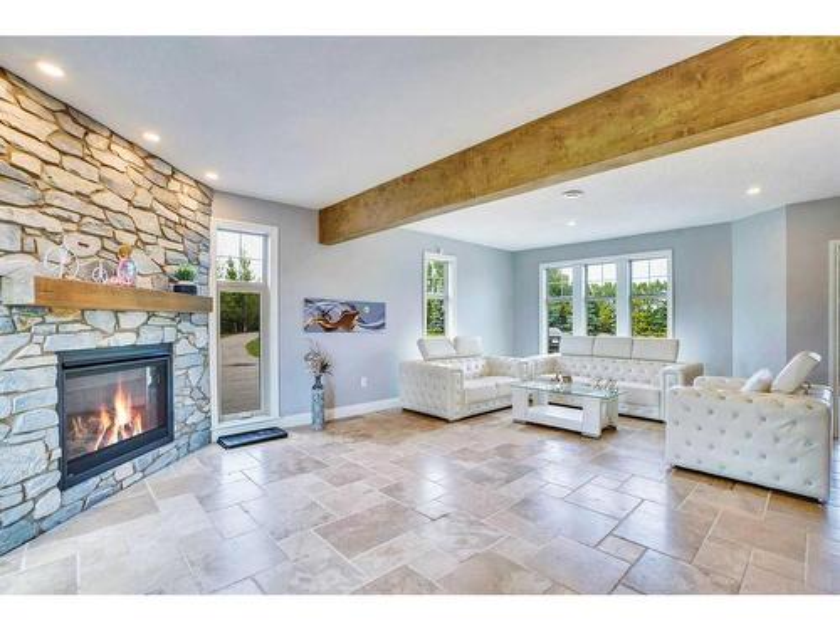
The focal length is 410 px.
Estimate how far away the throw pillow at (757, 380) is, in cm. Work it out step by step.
Opposite edges: (744, 382), (772, 382)
Actual span ≈ 22.3 cm
Apparent span = 772 - 744 = 28 px
Distance = focal length × actual span / apparent span = 410 × 22.3 / 28 = 326.5 cm
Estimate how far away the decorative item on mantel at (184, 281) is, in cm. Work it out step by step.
Opposite edges: (184, 265), (184, 294)
Actual span ≈ 26.5 cm
Apparent span = 294 - 265 = 29 px
Distance = focal length × actual span / apparent span = 410 × 26.5 / 29 = 374.7 cm
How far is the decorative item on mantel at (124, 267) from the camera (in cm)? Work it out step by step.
Opposite edges: (130, 244), (120, 285)
Actual span ≈ 31.4 cm
Apparent span = √((130 - 120)² + (285 - 244)²) = 42 px
Distance = focal length × actual span / apparent span = 410 × 31.4 / 42 = 306.5 cm
